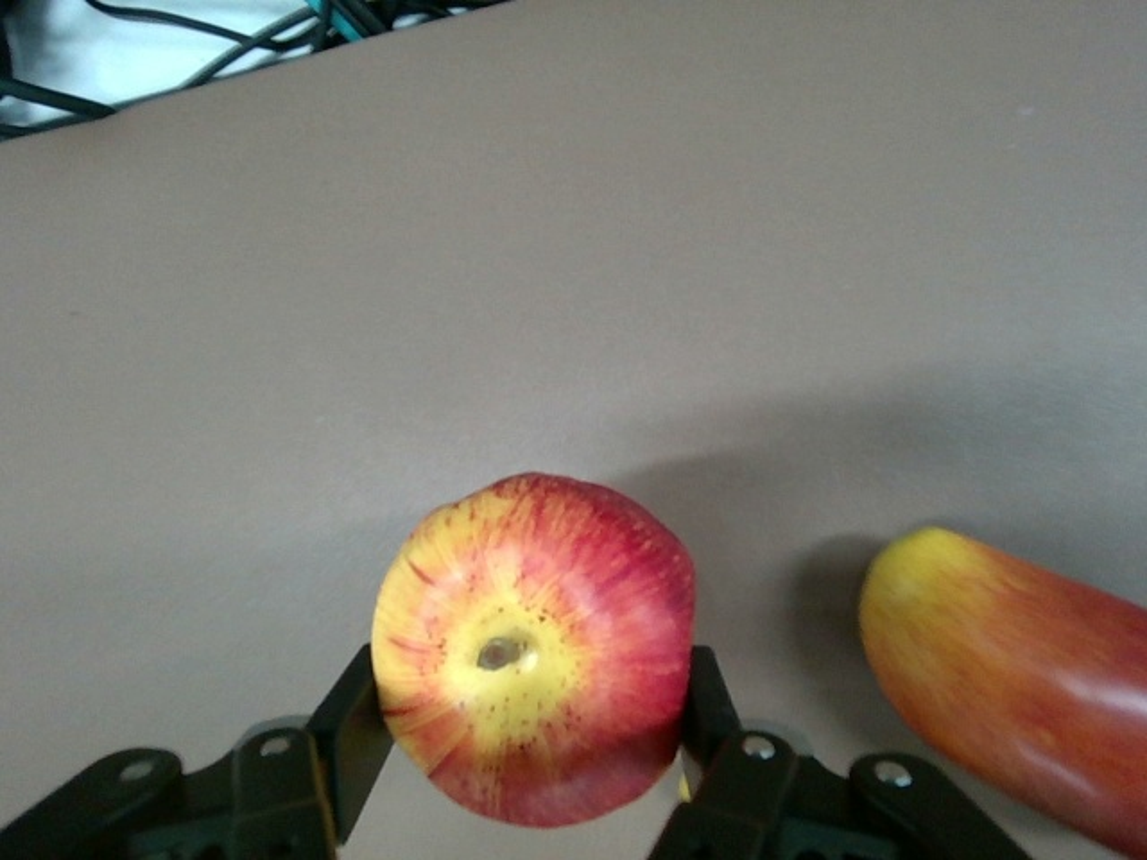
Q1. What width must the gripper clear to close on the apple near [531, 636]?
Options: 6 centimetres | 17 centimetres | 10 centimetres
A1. 6 centimetres

